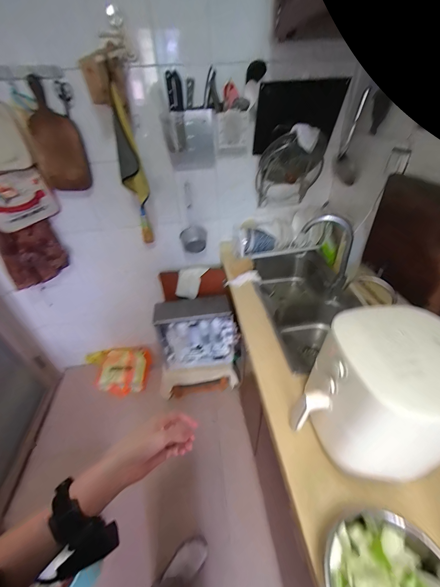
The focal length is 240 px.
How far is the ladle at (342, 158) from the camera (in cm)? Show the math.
Edge pixels: (365, 88), (348, 186)
Real size ≈ 39.8 cm
Size in pixels = √((365 - 348)² + (186 - 88)²) = 99 px
Depth = focal length × real size / size in pixels = 240 × 39.8 / 99 = 96.5 cm
